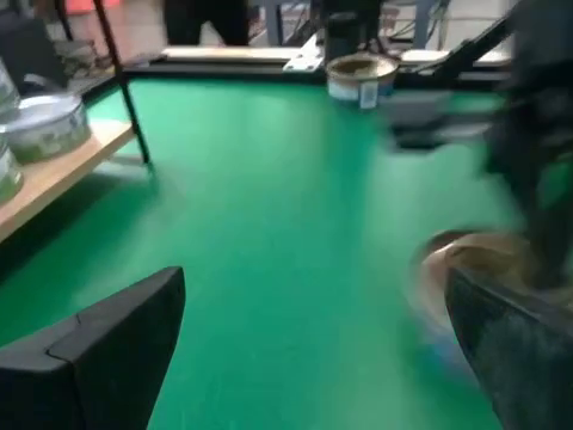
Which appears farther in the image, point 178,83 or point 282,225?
point 178,83

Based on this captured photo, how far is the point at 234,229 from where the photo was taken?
0.319 m

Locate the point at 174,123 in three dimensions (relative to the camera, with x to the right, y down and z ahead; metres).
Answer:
(-0.144, -0.117, 0.496)

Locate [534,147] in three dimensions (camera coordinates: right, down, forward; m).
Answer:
(0.124, -0.034, 0.193)

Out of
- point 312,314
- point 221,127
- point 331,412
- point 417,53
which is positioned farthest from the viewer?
point 417,53

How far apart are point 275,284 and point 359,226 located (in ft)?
0.288

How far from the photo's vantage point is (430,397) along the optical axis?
0.200 metres

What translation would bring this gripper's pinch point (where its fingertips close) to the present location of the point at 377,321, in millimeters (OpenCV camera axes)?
(47, 46, 130)

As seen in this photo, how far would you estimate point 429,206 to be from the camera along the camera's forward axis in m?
0.323

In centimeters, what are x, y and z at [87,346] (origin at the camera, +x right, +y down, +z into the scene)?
(-3.2, 2.1, 6.2)

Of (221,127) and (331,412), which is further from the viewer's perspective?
(221,127)

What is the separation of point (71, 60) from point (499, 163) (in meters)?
4.222

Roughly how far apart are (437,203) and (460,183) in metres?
0.039

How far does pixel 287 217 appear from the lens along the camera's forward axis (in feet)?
1.072

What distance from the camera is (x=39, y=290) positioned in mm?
282

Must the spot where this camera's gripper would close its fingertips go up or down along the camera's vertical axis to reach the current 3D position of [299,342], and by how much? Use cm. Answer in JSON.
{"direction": "down", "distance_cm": 5.7}

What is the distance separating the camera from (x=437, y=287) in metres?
0.219

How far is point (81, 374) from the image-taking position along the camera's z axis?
0.196ft

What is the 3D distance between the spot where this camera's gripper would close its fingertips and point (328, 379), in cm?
12.5

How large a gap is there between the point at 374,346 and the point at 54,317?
0.702 feet

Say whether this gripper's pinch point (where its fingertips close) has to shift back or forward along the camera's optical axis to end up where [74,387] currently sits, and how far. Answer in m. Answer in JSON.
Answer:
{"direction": "back", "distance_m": 0.051}

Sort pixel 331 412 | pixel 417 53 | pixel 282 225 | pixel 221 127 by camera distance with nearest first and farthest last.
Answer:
pixel 331 412 < pixel 282 225 < pixel 221 127 < pixel 417 53

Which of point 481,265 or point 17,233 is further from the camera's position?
point 17,233

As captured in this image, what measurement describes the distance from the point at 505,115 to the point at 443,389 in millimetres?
147

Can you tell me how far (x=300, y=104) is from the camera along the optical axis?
0.507 meters

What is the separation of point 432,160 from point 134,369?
1.167 ft

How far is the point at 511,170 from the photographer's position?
20.0 cm
